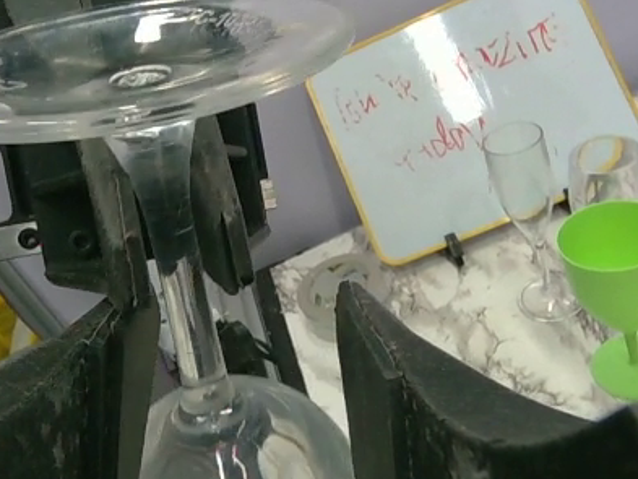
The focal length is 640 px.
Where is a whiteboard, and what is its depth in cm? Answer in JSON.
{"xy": [515, 51], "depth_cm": 77.6}
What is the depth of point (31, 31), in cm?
13.2
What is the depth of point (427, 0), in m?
0.845
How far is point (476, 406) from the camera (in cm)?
7.3
